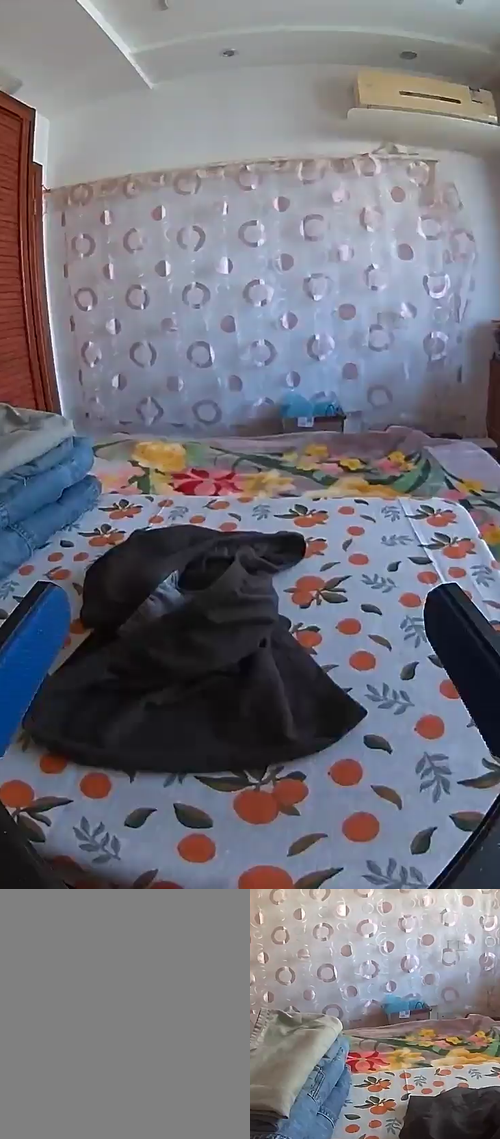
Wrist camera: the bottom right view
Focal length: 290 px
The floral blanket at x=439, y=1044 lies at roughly 4 ft from the camera.
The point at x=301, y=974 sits 7 ft from the camera.
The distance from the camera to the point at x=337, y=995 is 7 ft.
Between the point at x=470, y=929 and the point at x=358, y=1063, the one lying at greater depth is the point at x=470, y=929.
